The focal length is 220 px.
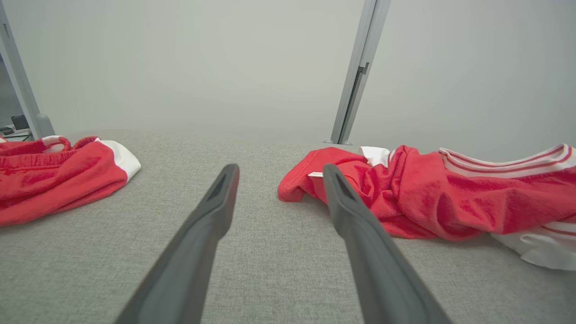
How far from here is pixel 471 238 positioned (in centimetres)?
23.7

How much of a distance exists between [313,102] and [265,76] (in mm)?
168

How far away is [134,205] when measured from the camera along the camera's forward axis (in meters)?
0.241

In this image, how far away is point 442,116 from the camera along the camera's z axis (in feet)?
2.433

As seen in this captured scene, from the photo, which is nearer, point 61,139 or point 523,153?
point 61,139

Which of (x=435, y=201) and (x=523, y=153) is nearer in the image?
(x=435, y=201)

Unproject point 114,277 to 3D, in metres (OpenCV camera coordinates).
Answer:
(-0.143, 0.102, 0.176)

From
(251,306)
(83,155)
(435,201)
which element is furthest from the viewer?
(83,155)

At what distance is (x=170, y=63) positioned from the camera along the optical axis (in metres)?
0.632

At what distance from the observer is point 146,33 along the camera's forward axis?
1.936 feet

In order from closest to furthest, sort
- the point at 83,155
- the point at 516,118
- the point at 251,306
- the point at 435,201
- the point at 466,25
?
1. the point at 251,306
2. the point at 435,201
3. the point at 83,155
4. the point at 466,25
5. the point at 516,118

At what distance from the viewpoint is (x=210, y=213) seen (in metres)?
0.074

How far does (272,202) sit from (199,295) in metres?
0.208

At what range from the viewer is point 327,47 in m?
0.626

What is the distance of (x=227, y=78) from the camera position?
65.9 cm

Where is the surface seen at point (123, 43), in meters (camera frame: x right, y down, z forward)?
(-0.452, -0.309, 0.599)

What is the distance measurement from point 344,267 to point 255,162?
0.645 ft

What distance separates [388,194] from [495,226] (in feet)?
0.346

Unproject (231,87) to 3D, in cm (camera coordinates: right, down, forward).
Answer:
(-16.8, -20.4, 67.1)

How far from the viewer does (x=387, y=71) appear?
2.192 ft

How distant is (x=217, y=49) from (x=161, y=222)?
54.0 cm

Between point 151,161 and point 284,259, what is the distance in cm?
24.0

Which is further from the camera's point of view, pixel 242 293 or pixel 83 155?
pixel 83 155
